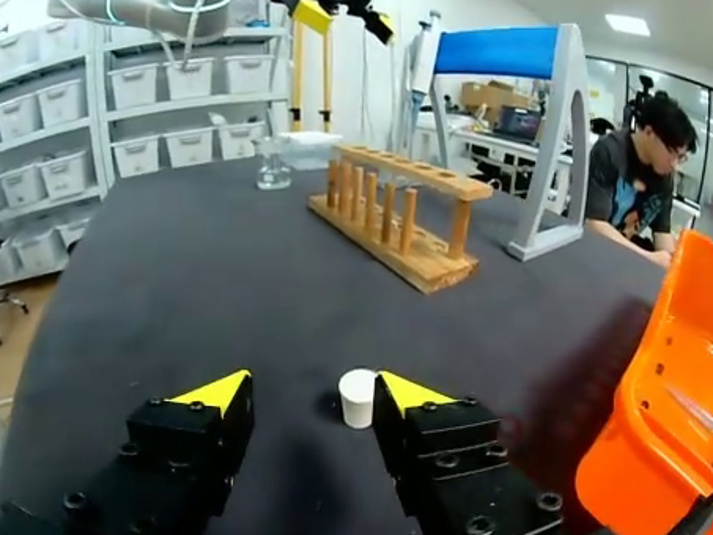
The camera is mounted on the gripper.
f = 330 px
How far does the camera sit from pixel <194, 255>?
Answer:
Approximately 30.9 cm.
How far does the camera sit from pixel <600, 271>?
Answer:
Approximately 31.1 cm.
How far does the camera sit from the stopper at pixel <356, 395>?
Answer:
Approximately 14.3 cm.
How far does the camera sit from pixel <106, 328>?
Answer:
Approximately 19.8 cm.
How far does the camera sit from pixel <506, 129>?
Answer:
Approximately 203.3 cm.
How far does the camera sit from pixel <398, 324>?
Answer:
Approximately 23.3 cm.
